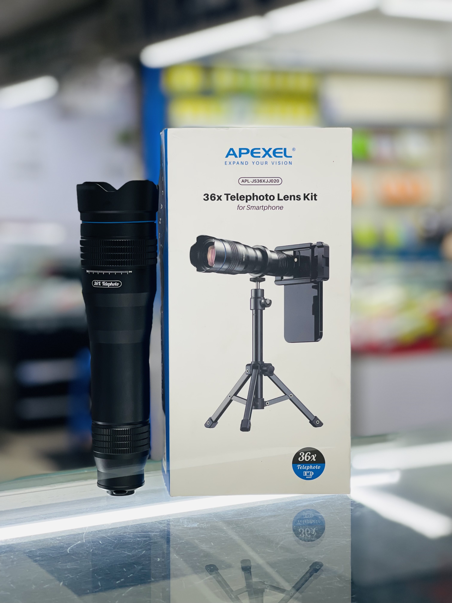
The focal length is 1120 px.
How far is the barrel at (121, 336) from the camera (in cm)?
62.3
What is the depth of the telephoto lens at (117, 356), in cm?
62.3
